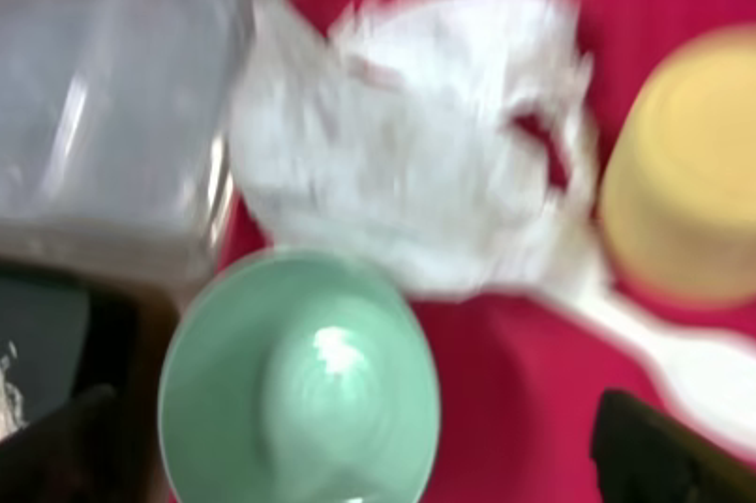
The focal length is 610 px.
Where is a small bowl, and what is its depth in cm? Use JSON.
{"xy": [299, 383], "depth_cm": 27.5}
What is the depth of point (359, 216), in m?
0.242
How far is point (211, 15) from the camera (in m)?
0.323
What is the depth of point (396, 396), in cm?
25.2
